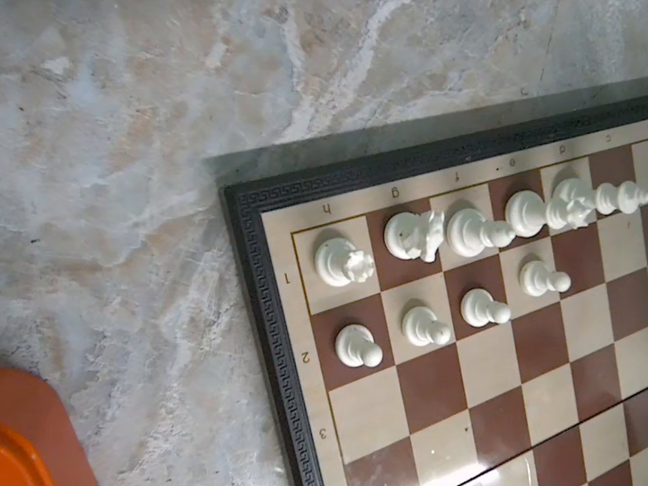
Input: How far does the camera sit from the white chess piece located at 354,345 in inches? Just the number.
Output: 8.7
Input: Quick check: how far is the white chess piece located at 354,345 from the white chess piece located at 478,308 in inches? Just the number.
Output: 2.4
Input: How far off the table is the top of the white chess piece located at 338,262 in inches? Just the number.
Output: 1.7
